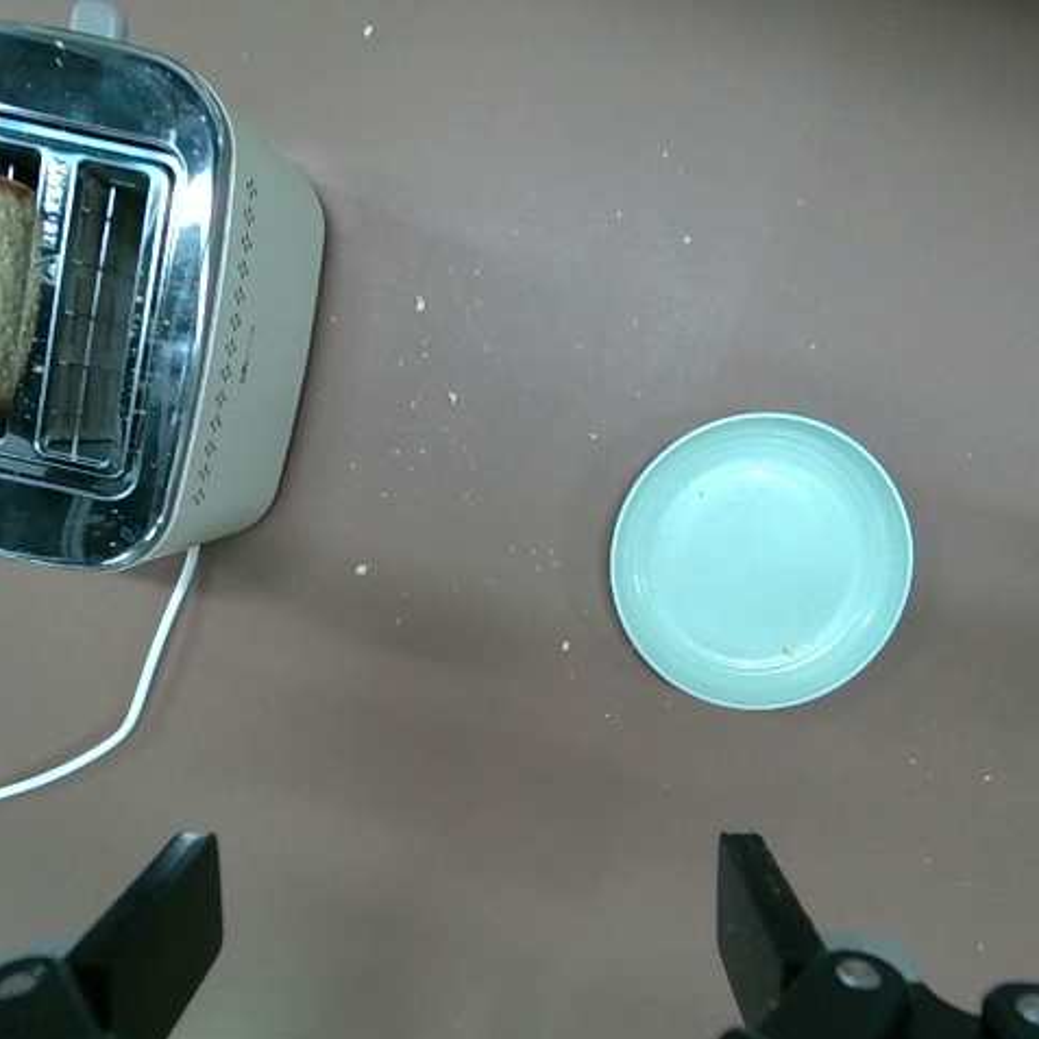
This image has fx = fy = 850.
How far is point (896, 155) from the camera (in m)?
0.542
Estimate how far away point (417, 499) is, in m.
0.581
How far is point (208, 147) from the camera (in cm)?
38.3
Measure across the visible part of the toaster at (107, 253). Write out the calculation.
Actual size ≈ 24.3 cm
Opposite edges: (76, 566), (128, 44)
Apparent size = √((128 − 76)² + (566 − 44)²) = 525 px
